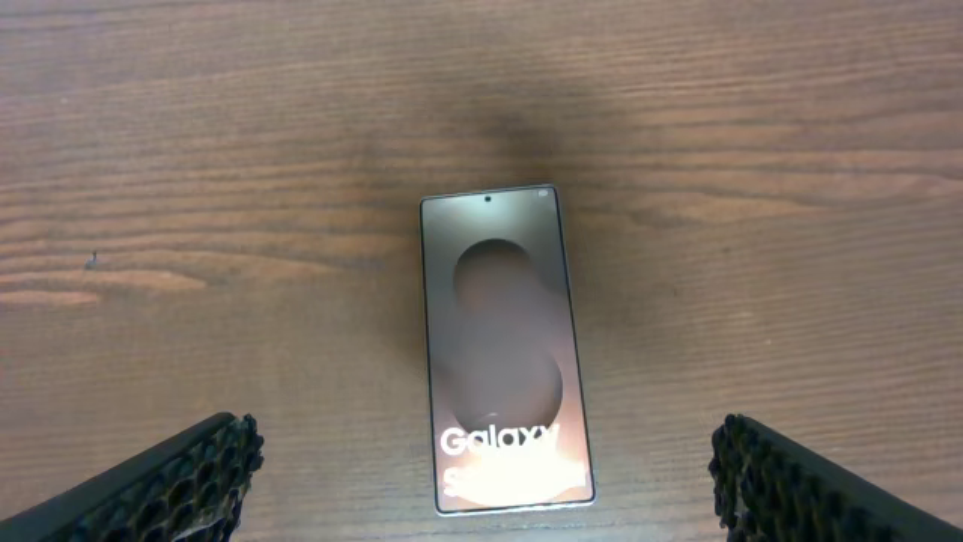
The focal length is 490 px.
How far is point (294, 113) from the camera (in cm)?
29.7
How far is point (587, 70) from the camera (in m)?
0.299
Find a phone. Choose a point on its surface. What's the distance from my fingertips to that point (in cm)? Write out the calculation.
Where the fingertips would meet: pixel (480, 445), depth ≈ 9.5 cm
Phone: pixel (509, 431), depth ≈ 23.9 cm
Ahead = object depth - fingertip depth = 23.9 - 9.5 = 14.4 cm
Right of the fingertips ≈ 1.3 cm
Down from the fingertips ≈ 4.4 cm
Straight-line distance = √(ahead² + right² + down²) = √(14.4² + 1.3² + 4.4²) = 15.1 cm
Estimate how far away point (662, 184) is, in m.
0.277
